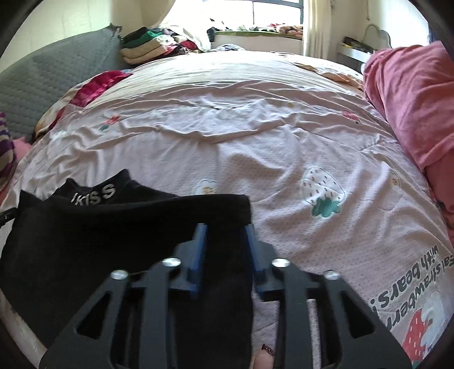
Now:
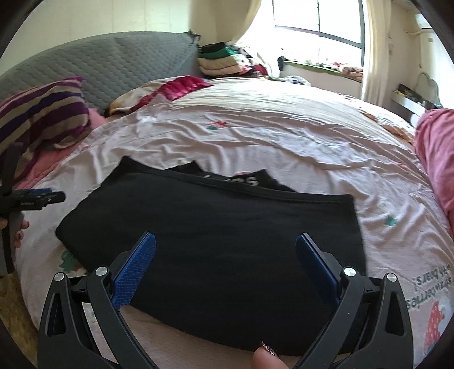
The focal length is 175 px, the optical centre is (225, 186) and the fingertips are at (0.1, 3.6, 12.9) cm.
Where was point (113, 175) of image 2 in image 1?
[19, 214]
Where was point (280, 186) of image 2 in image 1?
[136, 188]
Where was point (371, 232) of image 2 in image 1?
[283, 235]
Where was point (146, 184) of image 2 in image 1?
[32, 219]
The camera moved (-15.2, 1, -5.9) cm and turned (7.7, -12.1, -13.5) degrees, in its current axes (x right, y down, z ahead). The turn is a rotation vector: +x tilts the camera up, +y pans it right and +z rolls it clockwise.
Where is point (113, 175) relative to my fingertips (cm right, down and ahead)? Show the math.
Match in image 1: (19, 214)
Lens distortion: too large to triangulate
Estimated depth ≈ 28.3 cm
Right of the camera ≈ -21.3 cm
Down from the camera ≈ -2.0 cm
Offset = (right, down, depth) - fingertips = (-21.3, -2.0, 28.3) - (0.1, 3.6, 12.9) = (-21.4, -5.6, 15.4) cm
Is that point where the fingertips would close? no
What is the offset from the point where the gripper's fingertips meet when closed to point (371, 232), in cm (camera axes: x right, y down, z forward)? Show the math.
Match in image 1: (283, 235)
Lens distortion: too large to triangulate
Estimated depth ≈ 18.6 cm
Right of the camera ≈ 22.0 cm
Down from the camera ≈ 6.9 cm
Offset = (right, down, depth) - fingertips = (22.0, 6.9, 18.6) - (0.1, 3.6, 12.9) = (21.9, 3.3, 5.7) cm
Is that point where the fingertips would close? no
